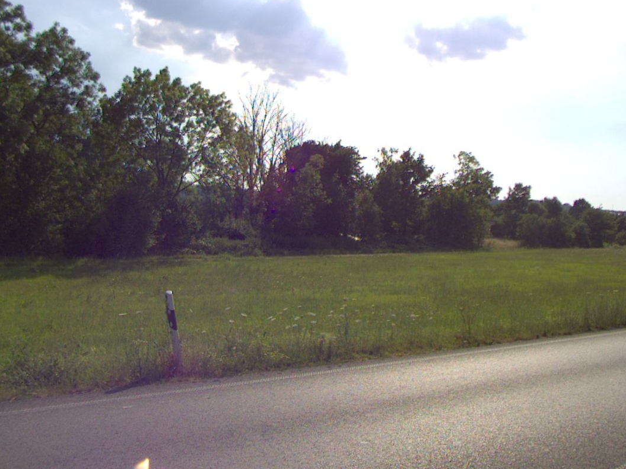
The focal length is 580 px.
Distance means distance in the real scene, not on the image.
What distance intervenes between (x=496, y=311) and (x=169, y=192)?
33.3m

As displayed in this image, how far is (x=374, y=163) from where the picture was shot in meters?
80.0

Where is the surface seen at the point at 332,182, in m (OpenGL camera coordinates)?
(1.91, 5.22, -62.62)

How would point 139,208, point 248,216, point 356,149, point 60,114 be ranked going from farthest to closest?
point 356,149 > point 248,216 > point 60,114 > point 139,208

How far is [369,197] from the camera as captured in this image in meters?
78.6

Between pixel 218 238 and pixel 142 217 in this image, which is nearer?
pixel 142 217

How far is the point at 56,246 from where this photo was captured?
3518cm

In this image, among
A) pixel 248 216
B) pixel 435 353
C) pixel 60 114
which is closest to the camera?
pixel 435 353

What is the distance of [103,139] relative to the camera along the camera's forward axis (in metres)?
40.5

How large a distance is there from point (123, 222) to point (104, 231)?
1.42 metres

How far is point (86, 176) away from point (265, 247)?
1566 centimetres

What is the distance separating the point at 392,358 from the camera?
8279 mm

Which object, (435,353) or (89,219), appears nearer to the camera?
(435,353)

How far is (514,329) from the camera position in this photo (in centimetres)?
1139

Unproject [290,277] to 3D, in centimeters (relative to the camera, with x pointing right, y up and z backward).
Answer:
(-109, -190, -2676)

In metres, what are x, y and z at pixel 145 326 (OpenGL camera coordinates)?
(-3.46, -1.84, -11.71)

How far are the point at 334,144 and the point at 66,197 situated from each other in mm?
37051

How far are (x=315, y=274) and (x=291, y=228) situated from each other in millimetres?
26250

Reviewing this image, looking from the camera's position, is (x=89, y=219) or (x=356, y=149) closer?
(x=89, y=219)

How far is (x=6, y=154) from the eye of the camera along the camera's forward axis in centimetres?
3477

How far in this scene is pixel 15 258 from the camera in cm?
2885

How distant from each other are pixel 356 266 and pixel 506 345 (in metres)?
26.6

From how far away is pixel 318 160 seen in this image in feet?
224
